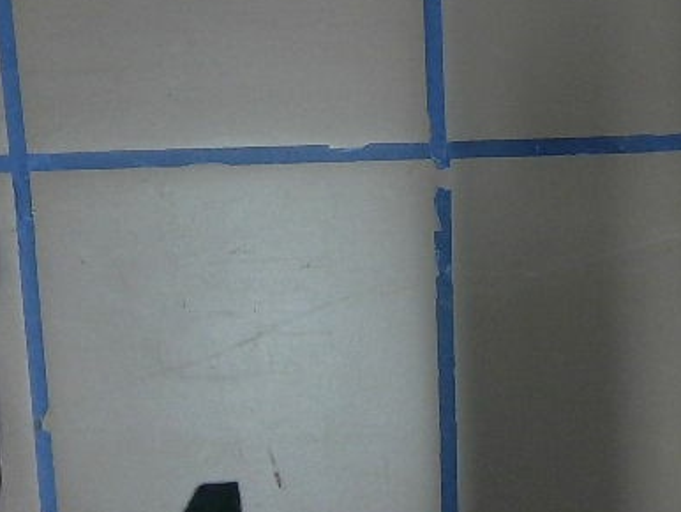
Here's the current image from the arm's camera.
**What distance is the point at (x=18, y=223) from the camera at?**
Relative to the camera, the point at (x=18, y=223) sits at a depth of 495 mm.

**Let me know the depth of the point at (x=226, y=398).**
Measured from the camera, the point at (x=226, y=398) is 503 mm away.

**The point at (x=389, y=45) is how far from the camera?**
The point at (x=389, y=45) is at a depth of 454 mm.

